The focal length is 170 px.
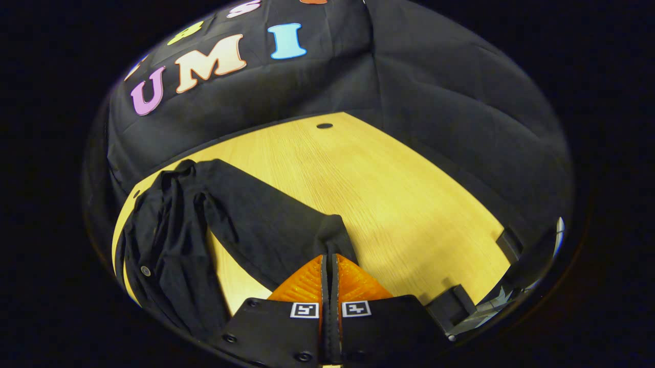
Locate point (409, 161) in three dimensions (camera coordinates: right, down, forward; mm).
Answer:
(176, -91, 312)

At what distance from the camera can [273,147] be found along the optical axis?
400mm

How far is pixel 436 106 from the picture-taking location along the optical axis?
48.0cm

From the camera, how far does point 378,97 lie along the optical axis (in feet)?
2.370

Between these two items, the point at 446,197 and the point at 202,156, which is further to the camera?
the point at 202,156

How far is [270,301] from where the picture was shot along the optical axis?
68 mm

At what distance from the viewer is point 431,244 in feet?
0.586

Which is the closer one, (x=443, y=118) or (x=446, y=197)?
(x=446, y=197)

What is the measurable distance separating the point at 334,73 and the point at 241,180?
707 mm

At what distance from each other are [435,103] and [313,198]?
0.696 m

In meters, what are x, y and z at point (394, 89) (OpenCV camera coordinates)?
(0.339, -0.608, 0.597)

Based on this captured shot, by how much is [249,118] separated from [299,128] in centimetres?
31.6

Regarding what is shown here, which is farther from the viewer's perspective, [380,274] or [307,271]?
[380,274]

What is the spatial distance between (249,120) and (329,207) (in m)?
0.654

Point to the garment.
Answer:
(169, 245)

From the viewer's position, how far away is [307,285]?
92 mm

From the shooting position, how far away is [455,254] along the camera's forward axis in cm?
16.0

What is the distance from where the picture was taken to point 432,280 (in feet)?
0.470

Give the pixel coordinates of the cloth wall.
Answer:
(450,102)
